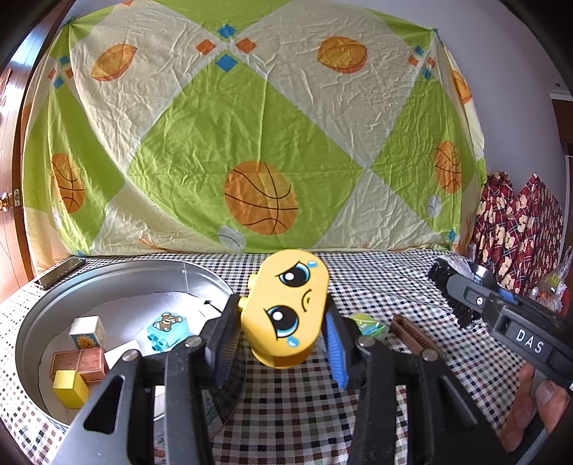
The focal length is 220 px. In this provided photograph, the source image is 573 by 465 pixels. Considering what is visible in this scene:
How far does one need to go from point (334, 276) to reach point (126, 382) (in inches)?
15.44

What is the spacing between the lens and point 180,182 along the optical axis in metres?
0.406

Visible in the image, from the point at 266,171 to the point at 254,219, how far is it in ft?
0.335

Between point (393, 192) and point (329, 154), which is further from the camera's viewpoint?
point (393, 192)

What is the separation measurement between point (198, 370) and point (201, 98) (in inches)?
18.32

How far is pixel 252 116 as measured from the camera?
0.383m

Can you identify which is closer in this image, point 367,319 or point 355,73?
point 367,319

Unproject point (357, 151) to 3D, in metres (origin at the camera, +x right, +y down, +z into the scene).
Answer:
(0.175, -0.209, 0.440)

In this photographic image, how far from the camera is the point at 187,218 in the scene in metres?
0.447

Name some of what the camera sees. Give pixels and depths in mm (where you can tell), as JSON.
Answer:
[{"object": "yellow cube", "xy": [70, 388]}, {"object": "green packet", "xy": [367, 324], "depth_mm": 230}, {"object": "round metal tin", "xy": [107, 272], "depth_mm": 250}, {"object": "basketball-print sheet", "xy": [261, 143], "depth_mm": 405}, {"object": "light-blue bear block", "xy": [167, 327], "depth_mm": 192}, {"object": "yellow crying-face toy block", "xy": [287, 308], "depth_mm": 102}]

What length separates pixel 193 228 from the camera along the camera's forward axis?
0.462m

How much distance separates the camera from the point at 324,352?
0.219 m

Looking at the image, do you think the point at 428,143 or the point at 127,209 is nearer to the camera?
the point at 127,209

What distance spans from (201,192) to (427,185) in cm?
57.5

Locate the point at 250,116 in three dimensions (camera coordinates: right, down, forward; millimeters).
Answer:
(-59, -257, 382)

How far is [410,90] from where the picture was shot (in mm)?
400

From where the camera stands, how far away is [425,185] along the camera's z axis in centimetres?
48.9

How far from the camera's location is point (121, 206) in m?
0.408
